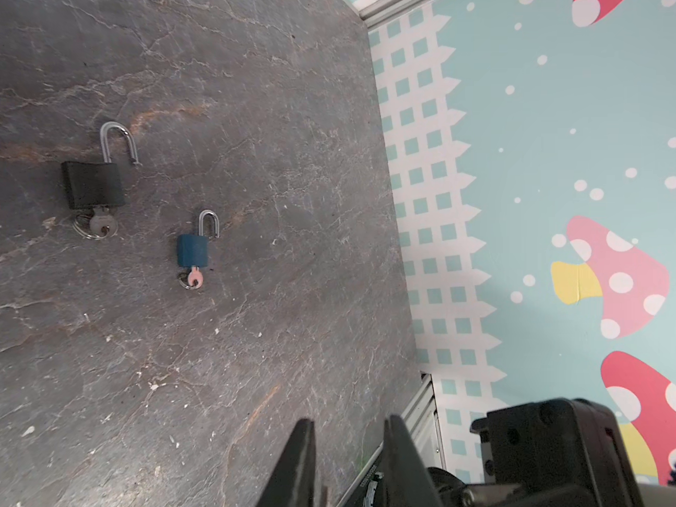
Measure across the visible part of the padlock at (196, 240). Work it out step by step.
Physical size ~ 6.8 cm
Edges: (181, 285), (208, 209)
Apparent size = sqrt((208 - 181)**2 + (285 - 209)**2) = 81 px
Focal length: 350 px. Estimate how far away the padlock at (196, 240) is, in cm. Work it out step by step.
Distance = focal length * physical size / apparent size = 350 * 6.8 / 81 = 29.4 cm
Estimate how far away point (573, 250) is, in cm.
60.7
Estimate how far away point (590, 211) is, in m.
0.59
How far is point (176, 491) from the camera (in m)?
0.26
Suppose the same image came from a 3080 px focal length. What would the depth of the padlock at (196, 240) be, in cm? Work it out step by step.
Distance = focal length * physical size / apparent size = 3080 * 6.8 / 81 = 258.6 cm
